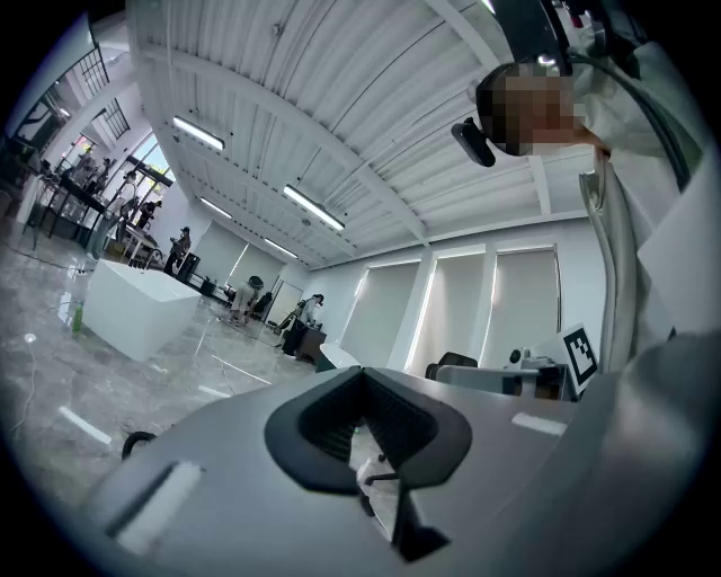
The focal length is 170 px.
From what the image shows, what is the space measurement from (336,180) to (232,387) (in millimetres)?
2938

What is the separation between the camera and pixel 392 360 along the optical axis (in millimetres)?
2246

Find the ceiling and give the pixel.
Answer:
[337, 114]

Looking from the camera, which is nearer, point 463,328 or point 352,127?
point 352,127

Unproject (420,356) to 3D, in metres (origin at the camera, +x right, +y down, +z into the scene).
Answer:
(0.817, 0.969, 2.117)

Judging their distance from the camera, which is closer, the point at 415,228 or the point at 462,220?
the point at 462,220

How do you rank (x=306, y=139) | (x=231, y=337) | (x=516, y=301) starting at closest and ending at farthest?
(x=516, y=301) < (x=306, y=139) < (x=231, y=337)

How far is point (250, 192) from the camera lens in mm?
3190

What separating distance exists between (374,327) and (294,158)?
308.2 centimetres

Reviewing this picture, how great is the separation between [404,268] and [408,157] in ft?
6.21

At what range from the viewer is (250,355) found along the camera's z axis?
7.646 feet

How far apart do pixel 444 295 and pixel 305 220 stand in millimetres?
2726

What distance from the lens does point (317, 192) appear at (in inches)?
106.61

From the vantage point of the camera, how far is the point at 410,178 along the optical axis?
188.2cm

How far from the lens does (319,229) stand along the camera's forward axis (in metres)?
3.54

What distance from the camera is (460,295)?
206.3 cm

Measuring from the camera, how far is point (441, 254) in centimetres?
250.5

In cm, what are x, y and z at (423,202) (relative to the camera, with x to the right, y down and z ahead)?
(87.6, -115.3, 215.3)
